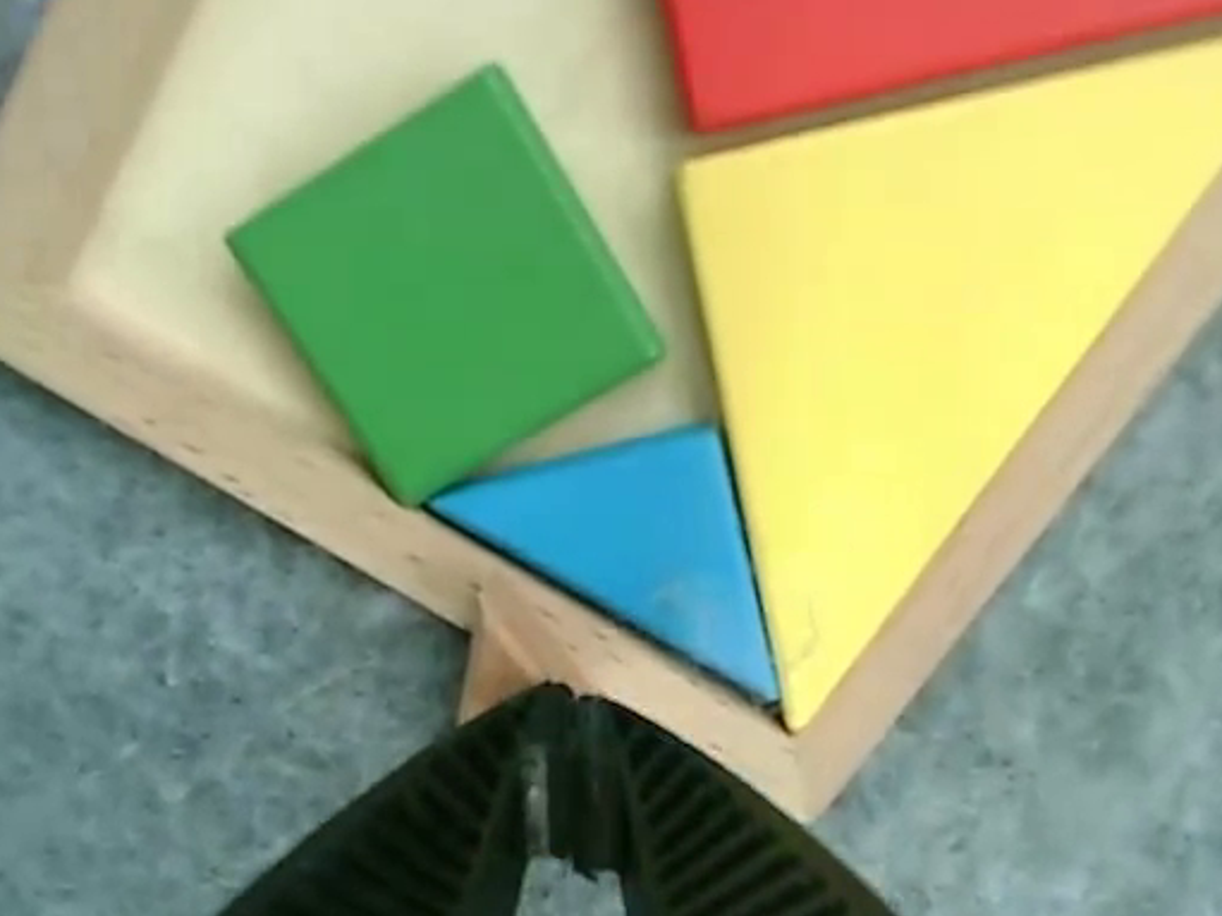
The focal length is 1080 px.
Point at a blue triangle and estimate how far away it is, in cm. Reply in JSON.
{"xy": [630, 524], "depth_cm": 12.4}
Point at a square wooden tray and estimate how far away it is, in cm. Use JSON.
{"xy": [190, 77], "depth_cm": 11.4}
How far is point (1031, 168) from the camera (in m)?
0.11
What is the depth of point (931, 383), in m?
0.12
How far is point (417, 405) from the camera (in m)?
0.12
